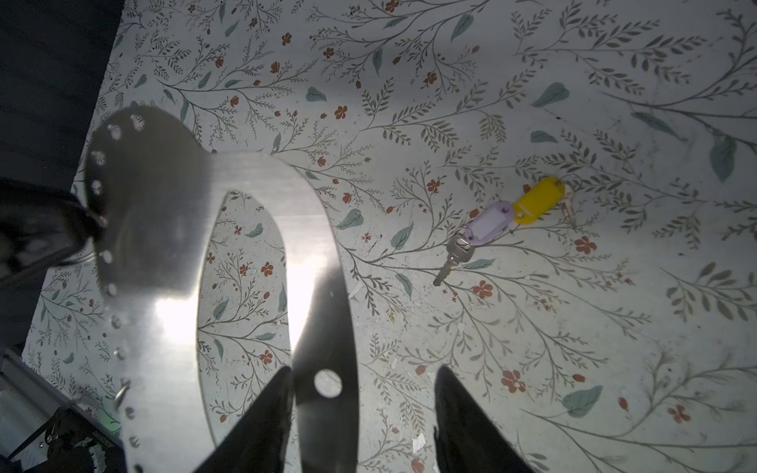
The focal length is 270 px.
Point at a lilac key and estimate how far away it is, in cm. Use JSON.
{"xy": [490, 224], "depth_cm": 25.0}
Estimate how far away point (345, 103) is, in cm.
32.1
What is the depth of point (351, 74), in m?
0.323
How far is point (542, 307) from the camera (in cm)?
23.2
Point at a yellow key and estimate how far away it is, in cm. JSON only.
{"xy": [542, 198], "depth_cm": 23.8}
